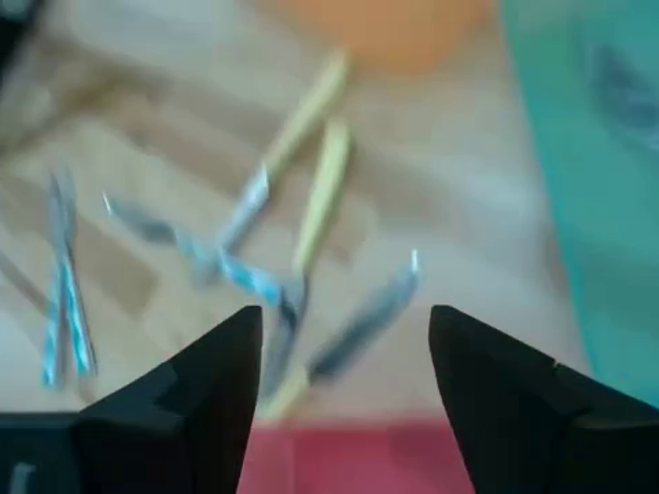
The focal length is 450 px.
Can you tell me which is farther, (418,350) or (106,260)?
(106,260)

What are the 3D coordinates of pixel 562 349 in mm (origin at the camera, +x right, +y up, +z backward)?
(127, -56, -250)

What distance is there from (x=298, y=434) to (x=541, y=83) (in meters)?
0.277

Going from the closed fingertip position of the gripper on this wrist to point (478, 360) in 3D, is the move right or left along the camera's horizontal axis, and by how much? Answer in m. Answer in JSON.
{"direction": "right", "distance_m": 0.023}

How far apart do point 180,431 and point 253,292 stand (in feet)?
0.933

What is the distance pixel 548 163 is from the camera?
0.276 m

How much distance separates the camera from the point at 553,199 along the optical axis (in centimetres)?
27.0

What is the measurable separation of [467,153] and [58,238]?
0.403 m

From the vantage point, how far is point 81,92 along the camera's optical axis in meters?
0.490

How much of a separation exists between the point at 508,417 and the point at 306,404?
9.55 inches

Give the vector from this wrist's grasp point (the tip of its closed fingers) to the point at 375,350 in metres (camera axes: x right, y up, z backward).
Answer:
(0.025, -0.048, -0.181)

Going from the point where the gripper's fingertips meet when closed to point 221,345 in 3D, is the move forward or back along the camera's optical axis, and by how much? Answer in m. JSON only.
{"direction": "back", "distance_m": 0.029}

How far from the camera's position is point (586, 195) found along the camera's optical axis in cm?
26.4

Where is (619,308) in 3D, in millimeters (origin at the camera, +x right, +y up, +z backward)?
(154, -33, -244)

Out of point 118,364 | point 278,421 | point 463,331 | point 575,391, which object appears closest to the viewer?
point 575,391

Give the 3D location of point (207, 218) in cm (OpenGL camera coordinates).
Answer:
(-10.3, 2.4, -37.2)

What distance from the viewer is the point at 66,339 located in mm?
403

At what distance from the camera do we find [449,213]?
29.3 cm

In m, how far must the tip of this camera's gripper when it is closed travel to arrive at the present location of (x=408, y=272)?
0.191

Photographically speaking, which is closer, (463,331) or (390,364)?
(463,331)

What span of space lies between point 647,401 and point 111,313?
15.41 inches

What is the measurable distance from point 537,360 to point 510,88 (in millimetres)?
264

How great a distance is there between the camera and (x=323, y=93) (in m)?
0.354

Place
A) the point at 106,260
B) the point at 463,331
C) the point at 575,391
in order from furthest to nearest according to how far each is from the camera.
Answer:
the point at 106,260
the point at 463,331
the point at 575,391

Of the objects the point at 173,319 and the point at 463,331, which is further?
the point at 173,319

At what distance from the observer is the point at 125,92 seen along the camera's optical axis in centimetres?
45.8

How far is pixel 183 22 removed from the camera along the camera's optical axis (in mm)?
446
